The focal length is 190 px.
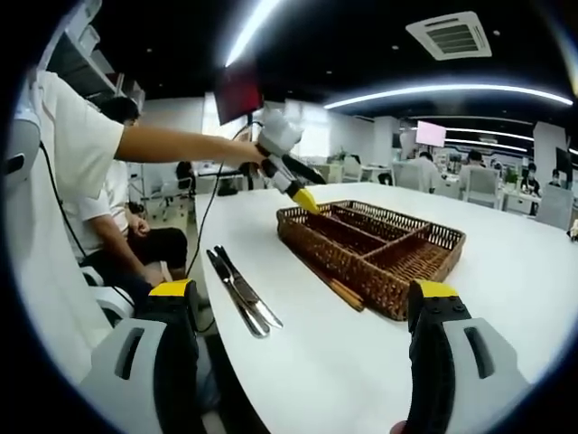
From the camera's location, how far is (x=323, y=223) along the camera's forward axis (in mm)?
417

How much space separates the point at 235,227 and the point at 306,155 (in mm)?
4274

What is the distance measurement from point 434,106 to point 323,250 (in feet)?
15.978

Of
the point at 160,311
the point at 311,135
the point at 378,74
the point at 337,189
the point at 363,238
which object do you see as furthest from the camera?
the point at 311,135

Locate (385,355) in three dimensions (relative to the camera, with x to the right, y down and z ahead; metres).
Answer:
(0.084, 0.149, 0.126)

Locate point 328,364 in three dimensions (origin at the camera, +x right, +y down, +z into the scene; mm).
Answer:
(27, 148, 126)

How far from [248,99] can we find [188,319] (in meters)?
1.013

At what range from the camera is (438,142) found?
2.147 m

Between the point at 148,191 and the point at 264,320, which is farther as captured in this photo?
the point at 148,191

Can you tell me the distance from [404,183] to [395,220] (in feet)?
5.878

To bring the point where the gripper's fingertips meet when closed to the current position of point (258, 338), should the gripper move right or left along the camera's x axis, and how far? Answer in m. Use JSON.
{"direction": "left", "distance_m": 0.052}

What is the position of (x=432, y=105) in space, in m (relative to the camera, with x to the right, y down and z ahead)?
(3.099, -2.262, 3.202)

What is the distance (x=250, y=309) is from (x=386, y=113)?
5562mm

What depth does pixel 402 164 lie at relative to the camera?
191.2 centimetres

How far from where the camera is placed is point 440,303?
0.063 metres

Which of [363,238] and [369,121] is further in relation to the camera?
[369,121]

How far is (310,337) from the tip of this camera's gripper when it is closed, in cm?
9.1

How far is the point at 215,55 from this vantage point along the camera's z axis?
2.111 metres

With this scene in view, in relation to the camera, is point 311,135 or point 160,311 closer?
point 160,311

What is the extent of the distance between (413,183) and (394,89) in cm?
242.5

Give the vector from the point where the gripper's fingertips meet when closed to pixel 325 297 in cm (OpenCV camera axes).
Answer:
(2.4, 6.9, 9.8)

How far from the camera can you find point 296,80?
328.2 cm

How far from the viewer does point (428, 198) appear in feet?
2.848

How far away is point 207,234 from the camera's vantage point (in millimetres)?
410

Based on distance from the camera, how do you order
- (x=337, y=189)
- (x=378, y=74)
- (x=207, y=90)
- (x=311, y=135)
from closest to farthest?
(x=337, y=189), (x=378, y=74), (x=207, y=90), (x=311, y=135)

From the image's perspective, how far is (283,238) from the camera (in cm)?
40.1

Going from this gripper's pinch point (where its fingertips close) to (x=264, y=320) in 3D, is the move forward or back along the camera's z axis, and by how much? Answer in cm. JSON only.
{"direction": "forward", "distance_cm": 5.5}
